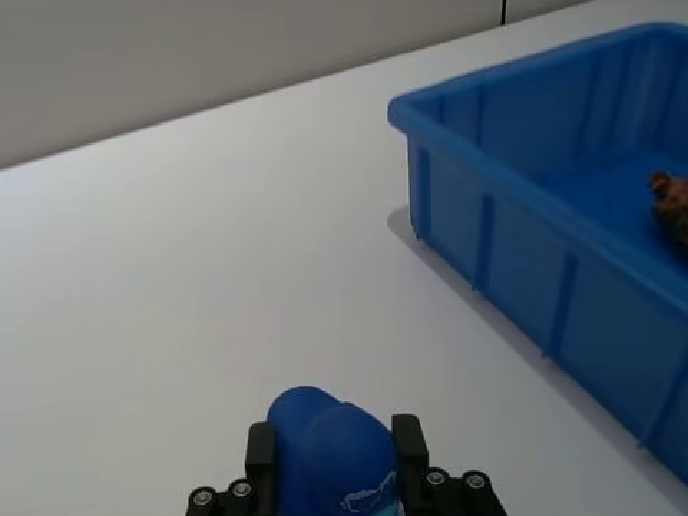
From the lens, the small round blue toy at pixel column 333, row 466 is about 16 cm away.
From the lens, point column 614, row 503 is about 19 cm away.
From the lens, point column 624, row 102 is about 33 cm away.
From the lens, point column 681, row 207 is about 26 cm away.
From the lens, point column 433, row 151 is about 23 cm away.
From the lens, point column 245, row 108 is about 43 cm away.
